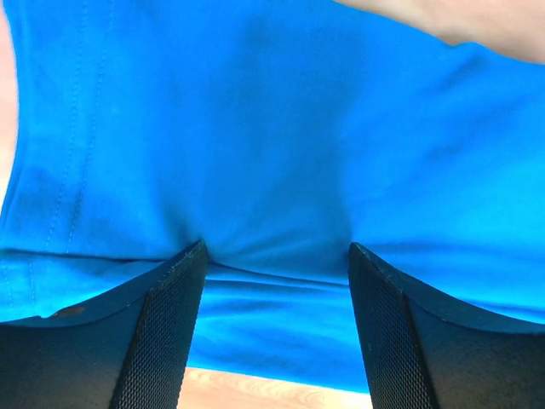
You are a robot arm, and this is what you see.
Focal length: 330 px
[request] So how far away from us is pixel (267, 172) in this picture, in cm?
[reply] 12.9
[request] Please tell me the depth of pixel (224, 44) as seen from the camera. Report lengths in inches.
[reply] 4.2
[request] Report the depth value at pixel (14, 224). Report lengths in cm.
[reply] 12.8
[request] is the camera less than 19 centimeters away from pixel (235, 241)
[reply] yes
